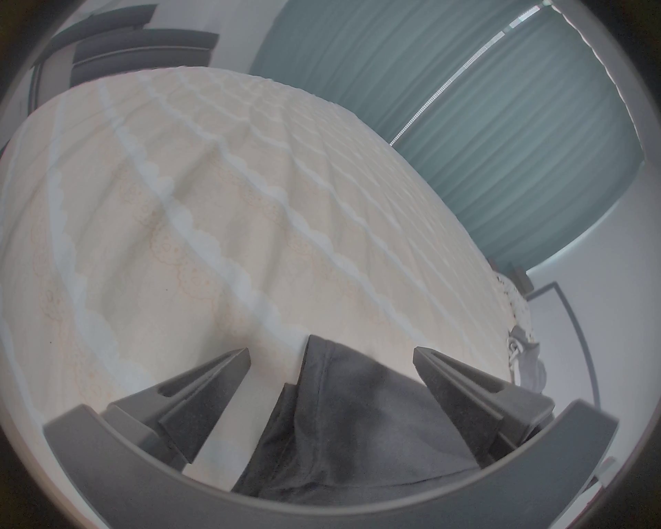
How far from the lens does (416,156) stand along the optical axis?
1.159 meters

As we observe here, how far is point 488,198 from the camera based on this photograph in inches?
42.41

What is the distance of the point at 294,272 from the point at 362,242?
95 mm

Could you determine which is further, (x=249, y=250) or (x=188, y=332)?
(x=249, y=250)

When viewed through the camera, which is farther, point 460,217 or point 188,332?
point 460,217

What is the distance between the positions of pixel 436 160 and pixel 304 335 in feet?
5.075

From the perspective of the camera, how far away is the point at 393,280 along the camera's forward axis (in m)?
0.191

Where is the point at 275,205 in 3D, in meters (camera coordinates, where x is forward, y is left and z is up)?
(0.145, 0.046, 0.051)

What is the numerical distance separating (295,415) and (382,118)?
5.292ft

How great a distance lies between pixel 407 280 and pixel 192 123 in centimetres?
32.0

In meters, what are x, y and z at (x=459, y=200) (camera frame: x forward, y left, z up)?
(1.198, -1.051, 0.520)

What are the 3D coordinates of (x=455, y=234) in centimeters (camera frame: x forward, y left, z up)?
(62.5, -51.1, 12.4)

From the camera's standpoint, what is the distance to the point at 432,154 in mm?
1097

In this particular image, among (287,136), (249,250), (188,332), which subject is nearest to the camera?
(188,332)

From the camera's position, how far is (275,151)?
18.6 cm

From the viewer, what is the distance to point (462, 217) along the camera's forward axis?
1.261 metres

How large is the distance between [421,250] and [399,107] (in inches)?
53.80

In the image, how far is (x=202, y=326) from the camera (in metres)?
0.077

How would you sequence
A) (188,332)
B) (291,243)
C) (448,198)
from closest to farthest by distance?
1. (188,332)
2. (291,243)
3. (448,198)

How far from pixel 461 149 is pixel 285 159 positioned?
4.872ft

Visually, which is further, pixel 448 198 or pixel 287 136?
pixel 448 198

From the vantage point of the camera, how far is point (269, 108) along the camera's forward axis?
26.5 cm

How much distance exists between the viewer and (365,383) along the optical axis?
10.4 centimetres
